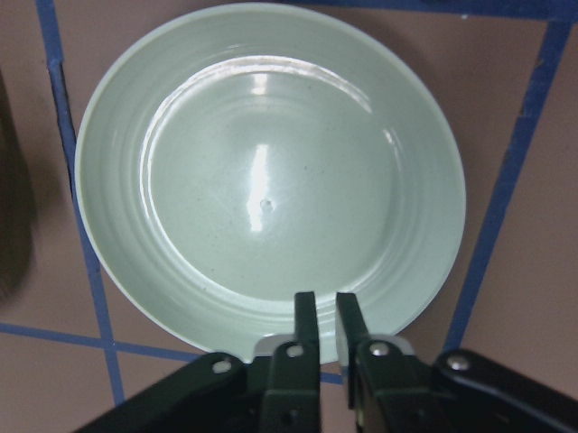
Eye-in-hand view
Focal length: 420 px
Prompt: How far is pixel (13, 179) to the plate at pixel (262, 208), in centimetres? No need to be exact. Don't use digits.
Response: Fifteen centimetres.

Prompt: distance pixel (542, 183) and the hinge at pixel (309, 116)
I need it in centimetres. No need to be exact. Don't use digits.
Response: Hinge not found.

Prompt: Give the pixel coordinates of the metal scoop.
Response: No metal scoop in view.

